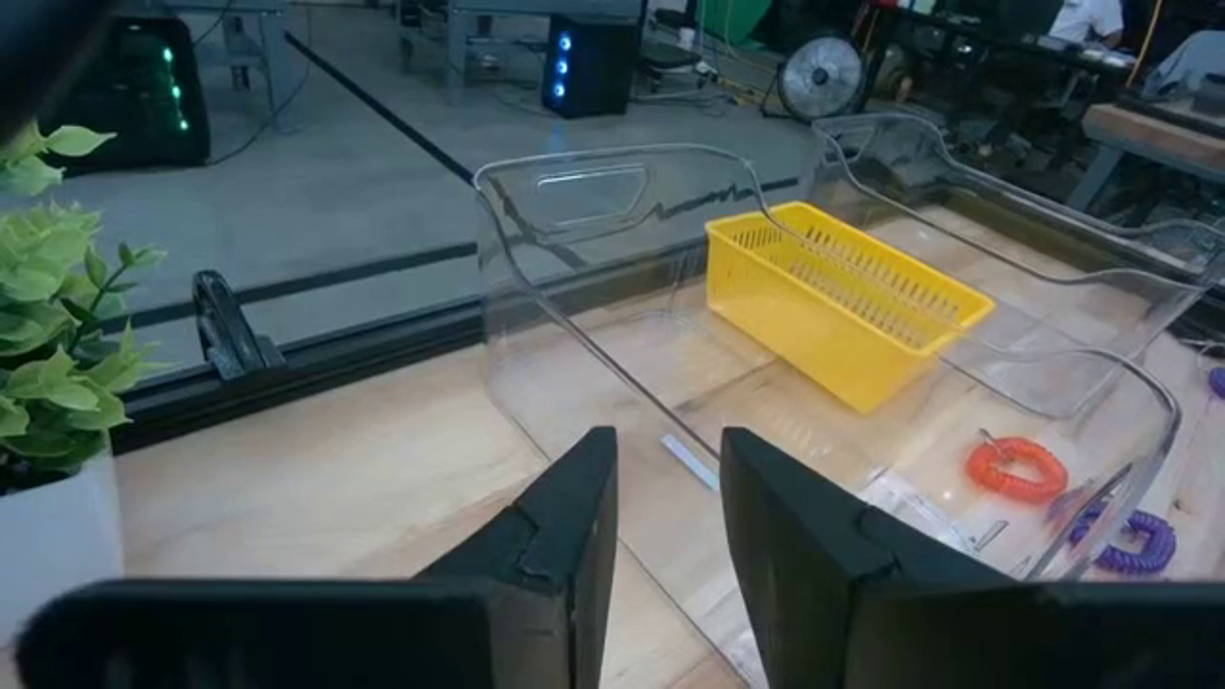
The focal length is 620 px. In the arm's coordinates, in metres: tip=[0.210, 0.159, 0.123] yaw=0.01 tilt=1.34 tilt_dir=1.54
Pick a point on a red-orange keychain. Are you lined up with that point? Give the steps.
Red-orange keychain: pixel (1005, 450)
Going straight down, the gripper lands: below the image
Offset right in the image ≈ 0.230 m
Offset up in the image ≈ 0.178 m
Image right, in the arm's axes = (cos(yaw), sin(yaw)) = (cos(0.01), sin(0.01)) = (1.000, 0.010)
Image up, in the arm's axes = (-sin(yaw), cos(yaw)) = (-0.010, 1.000)
Move = offset right × image right + offset up × image up = 0.230 × (1.000, 0.010) + 0.178 × (-0.010, 1.000) = (0.228, 0.180) m
Goal = tip + move = (0.210, 0.159) + (0.228, 0.180) = (0.438, 0.339) m
Length of the move = √(0.228² + 0.180²) = 0.290 m
Lined up (within 0.02 m)? 0.290 ≥ 0.02, so no
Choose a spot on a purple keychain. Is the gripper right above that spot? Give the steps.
Purple keychain: pixel (1130, 563)
Going straight down, the gripper lands: below the image
Offset right in the image ≈ 0.256 m
Offset up in the image ≈ 0.107 m
Image right, in the arm's axes = (cos(yaw), sin(yaw)) = (cos(0.01), sin(0.01)) = (1.000, 0.010)
Image up, in the arm's axes = (-sin(yaw), cos(yaw)) = (-0.010, 1.000)
Move = offset right × image right + offset up × image up = 0.256 × (1.000, 0.010) + 0.107 × (-0.010, 1.000) = (0.255, 0.110) m
Goal = tip + move = (0.210, 0.159) + (0.255, 0.110) = (0.465, 0.269) m
Length of the move = √(0.255² + 0.110²) = 0.278 m
Lined up (within 0.02 m)? 0.278 ≥ 0.02, so no
